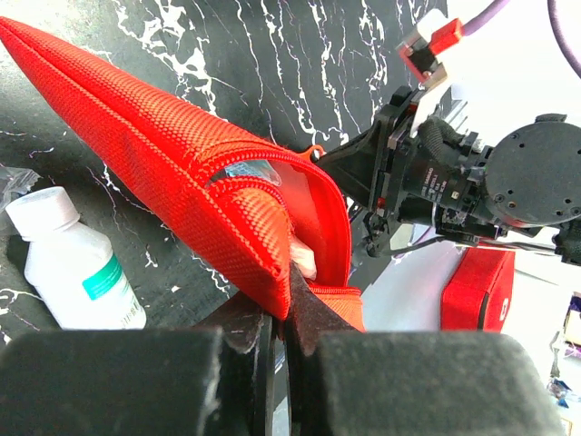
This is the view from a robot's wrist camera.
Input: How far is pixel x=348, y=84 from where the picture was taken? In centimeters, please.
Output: 40.7 cm
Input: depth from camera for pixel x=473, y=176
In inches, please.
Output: 10.5 in
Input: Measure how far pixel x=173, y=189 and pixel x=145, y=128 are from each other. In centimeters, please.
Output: 1.9 cm
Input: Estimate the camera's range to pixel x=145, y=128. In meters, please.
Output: 0.098 m
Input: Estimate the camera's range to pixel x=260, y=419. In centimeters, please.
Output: 6.9 cm
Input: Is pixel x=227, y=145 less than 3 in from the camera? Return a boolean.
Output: false
